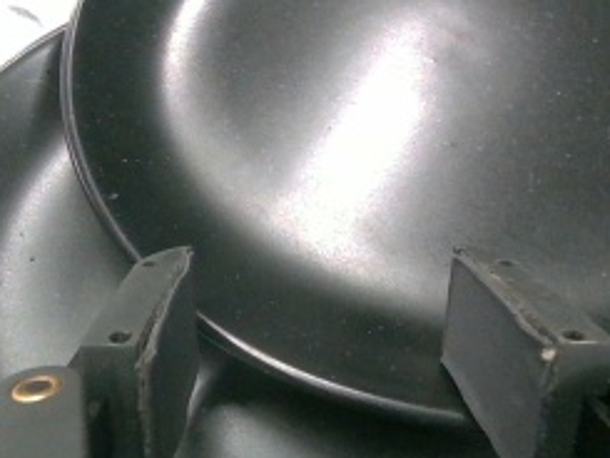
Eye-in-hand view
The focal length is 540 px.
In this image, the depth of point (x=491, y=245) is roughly 13.6 cm.
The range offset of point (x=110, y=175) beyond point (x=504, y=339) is 4.5 cm.
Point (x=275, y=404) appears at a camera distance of 10.8 cm.
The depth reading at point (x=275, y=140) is 16.0 cm.
